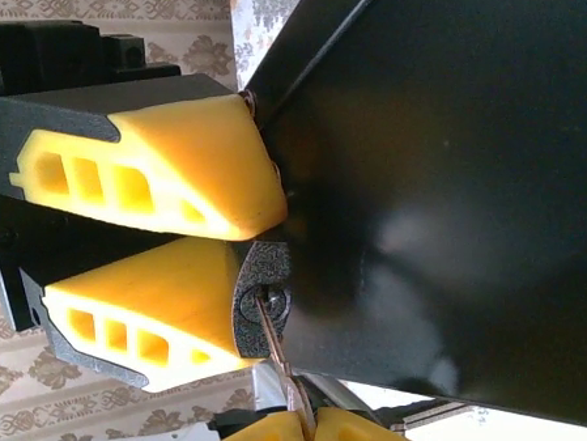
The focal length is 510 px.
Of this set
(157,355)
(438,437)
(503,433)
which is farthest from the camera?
(438,437)

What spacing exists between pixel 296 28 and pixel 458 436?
344mm

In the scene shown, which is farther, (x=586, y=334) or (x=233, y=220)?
(x=233, y=220)

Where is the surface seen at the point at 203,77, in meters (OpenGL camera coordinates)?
(-0.025, 0.039, -0.142)

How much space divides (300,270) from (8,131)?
7.9 centimetres

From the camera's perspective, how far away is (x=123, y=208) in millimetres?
115

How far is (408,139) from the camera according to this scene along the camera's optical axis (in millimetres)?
86

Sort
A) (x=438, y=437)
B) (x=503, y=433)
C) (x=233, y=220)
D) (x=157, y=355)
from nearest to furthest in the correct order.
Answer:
(x=233, y=220) < (x=157, y=355) < (x=503, y=433) < (x=438, y=437)

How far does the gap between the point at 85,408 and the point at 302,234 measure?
29.65 inches

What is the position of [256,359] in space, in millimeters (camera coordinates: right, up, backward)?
(-9, -33, -119)

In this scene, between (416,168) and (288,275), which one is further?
(288,275)

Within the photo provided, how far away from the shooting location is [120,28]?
72.2 centimetres

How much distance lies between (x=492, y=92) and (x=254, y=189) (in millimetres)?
57

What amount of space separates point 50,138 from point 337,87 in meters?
0.066

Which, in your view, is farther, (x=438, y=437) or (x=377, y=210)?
(x=438, y=437)

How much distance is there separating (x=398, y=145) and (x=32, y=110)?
82 millimetres

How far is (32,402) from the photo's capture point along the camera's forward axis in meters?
0.728

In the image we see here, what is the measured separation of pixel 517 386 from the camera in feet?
0.250

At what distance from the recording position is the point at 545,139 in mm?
62

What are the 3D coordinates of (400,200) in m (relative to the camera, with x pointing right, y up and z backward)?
(0.019, 0.003, -0.091)

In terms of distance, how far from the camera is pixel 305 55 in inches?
4.33

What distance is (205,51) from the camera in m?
0.771

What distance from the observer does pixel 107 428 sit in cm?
77.2
